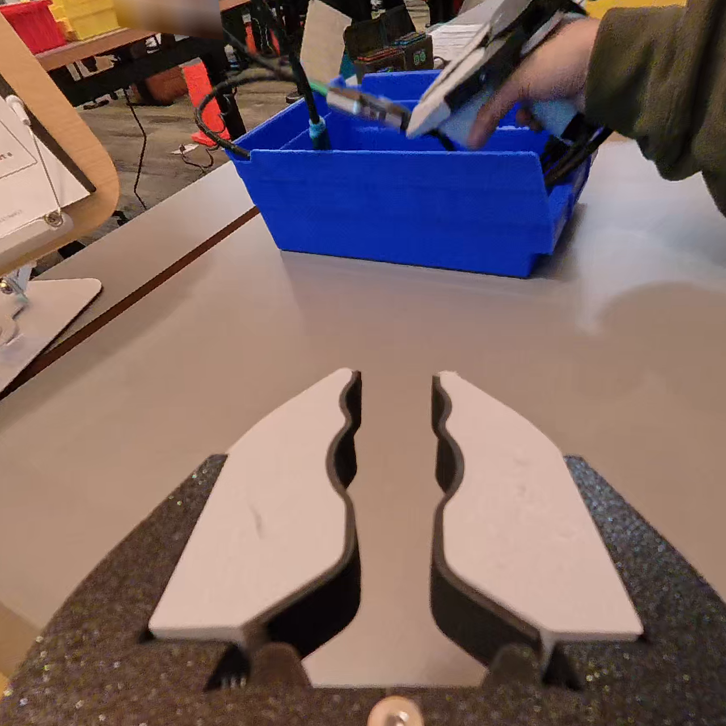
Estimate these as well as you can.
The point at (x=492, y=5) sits 1226 millimeters from the camera.
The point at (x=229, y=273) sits 494 millimeters from the camera.
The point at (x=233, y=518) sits 78 millimeters from the camera.
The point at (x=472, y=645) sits 68 millimeters from the camera.
